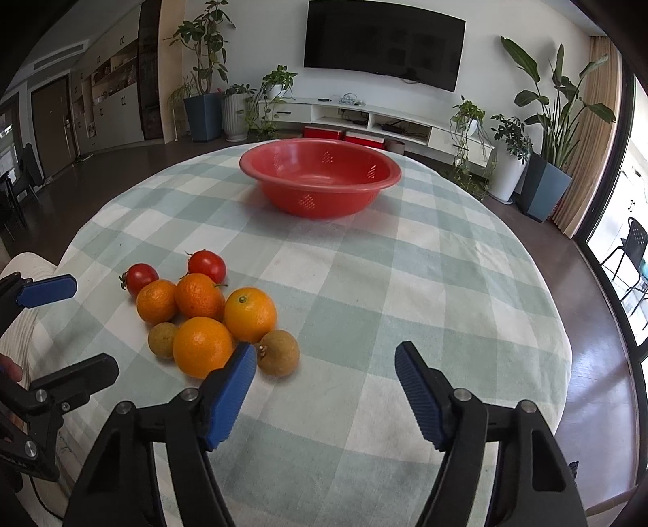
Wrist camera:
Camera-wise, point (156, 208) or point (470, 212), which is closer?
A) point (470, 212)
B) point (156, 208)
-> B
Determine whether point (489, 320) is positioned at a distance of less than 100 mm from the camera.
A) No
B) Yes
-> A
Along the viewing direction, how far away is point (260, 412)?
A) 87 mm
B) 196 mm
C) 130 mm
-> C
Depth reading at point (403, 84)?
A) 366 mm
B) 1552 mm
C) 754 mm
-> B
Estimate the camera's range to point (525, 325).
A) 992 mm
B) 184 mm
C) 323 mm
D) 566 mm
-> B
